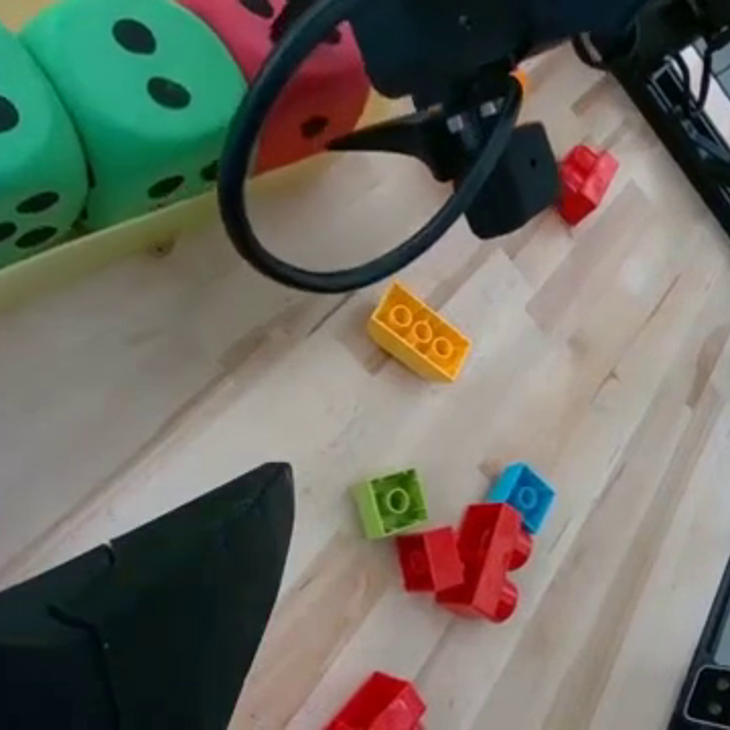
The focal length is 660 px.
Does the right half of the photo contain less or more of the blue block seen at (522, 487) than the left half?
More.
To move the view from the green block seen at (390, 495) over to the blue block seen at (522, 487), should the frame pan left or right?
Right.
